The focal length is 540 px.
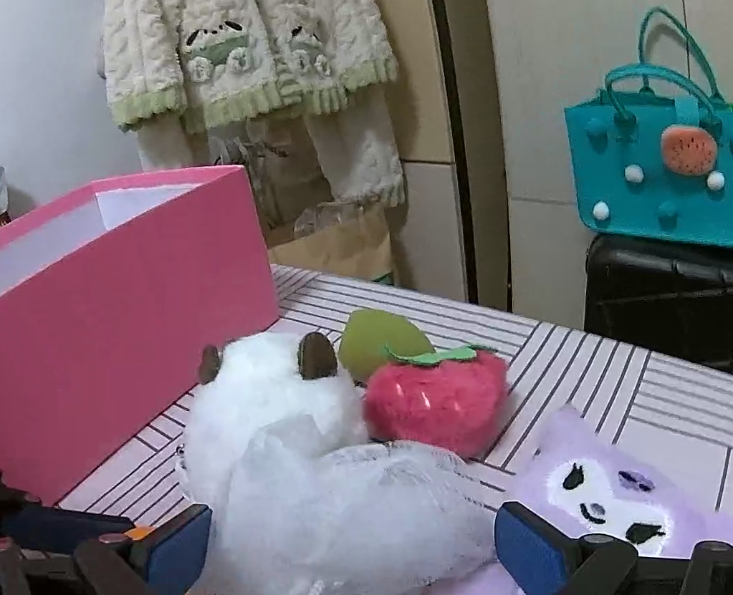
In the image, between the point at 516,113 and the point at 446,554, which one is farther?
the point at 516,113

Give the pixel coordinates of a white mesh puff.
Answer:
(339, 527)

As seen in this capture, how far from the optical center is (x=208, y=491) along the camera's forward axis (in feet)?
0.53

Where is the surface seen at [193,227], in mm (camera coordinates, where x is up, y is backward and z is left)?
(41, -283, 94)

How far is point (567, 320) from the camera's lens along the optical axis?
1.01m

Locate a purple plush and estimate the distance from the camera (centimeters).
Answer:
(612, 505), 14.0 centimeters

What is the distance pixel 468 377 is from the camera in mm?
213

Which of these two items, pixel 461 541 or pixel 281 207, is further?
pixel 281 207

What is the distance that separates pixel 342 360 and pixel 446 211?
98.8 centimetres

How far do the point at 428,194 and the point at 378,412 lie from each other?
1042mm

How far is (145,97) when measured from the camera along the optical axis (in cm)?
76.9

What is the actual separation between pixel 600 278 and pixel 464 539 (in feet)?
2.18

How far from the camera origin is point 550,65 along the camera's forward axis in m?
0.81

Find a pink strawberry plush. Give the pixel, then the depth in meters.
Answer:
(433, 399), 0.208 meters

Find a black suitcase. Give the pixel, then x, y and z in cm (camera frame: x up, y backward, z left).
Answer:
(691, 304), at (0.8, -63.3, -44.2)

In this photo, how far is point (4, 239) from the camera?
0.35m

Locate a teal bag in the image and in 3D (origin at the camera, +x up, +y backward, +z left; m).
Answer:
(663,182), at (0.172, -0.641, -0.401)

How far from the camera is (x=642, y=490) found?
0.14 meters

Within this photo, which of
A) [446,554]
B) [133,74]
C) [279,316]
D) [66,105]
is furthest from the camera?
[66,105]

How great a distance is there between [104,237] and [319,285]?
0.599 feet

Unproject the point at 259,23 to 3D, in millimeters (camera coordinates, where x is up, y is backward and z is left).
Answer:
(501, -857, 183)

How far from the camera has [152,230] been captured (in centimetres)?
26.0
